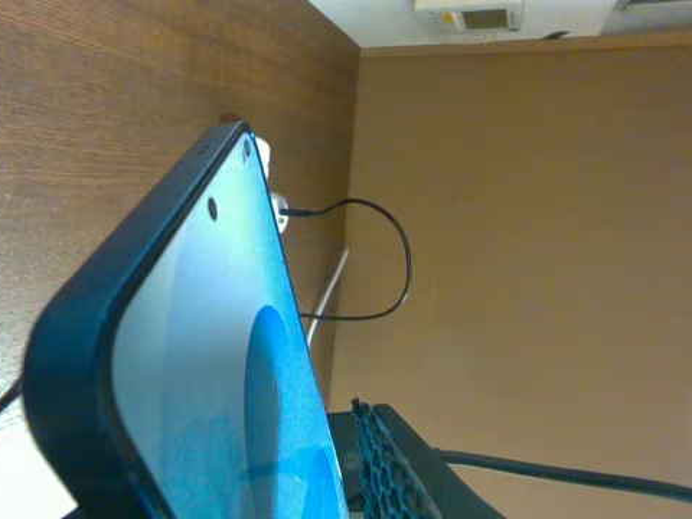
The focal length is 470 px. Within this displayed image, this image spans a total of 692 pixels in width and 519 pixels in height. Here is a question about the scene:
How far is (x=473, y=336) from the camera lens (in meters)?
0.832

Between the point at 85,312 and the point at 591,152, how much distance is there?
0.827m

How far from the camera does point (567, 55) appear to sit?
0.753m

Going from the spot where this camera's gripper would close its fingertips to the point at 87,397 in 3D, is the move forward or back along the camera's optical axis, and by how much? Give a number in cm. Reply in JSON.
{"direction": "back", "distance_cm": 5.2}

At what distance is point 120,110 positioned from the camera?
34.6 cm

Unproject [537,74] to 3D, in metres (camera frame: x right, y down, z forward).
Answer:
(0.300, -0.293, 0.768)

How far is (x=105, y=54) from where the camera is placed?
327 mm

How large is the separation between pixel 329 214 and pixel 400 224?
0.450 feet

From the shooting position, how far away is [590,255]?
0.761 m

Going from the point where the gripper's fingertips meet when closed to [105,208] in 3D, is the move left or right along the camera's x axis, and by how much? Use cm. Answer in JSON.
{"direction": "left", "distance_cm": 17.6}

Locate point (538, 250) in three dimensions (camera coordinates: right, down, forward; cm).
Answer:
(30.8, -1.5, 78.5)

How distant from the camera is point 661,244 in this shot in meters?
0.730

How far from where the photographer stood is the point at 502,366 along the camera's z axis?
820 mm

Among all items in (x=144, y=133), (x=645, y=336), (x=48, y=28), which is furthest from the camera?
(x=645, y=336)

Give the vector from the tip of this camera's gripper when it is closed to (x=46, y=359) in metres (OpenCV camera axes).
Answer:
(-0.019, -0.024, -0.052)

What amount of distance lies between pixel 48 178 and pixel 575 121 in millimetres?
735

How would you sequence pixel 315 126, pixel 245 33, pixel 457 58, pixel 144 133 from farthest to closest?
pixel 457 58 > pixel 315 126 > pixel 245 33 > pixel 144 133

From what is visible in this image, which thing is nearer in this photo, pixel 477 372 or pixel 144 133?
pixel 144 133

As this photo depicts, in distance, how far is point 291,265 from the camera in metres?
0.682

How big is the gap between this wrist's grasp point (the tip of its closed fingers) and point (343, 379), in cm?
86.6

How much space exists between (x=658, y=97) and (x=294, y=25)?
536 mm

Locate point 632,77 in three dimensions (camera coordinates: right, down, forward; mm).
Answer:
(420, -270, 729)

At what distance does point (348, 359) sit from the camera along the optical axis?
92.7 centimetres

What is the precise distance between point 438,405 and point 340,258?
320 mm

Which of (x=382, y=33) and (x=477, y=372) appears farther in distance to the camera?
(x=477, y=372)

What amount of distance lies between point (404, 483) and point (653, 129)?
2.686 feet

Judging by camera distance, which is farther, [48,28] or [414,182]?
[414,182]
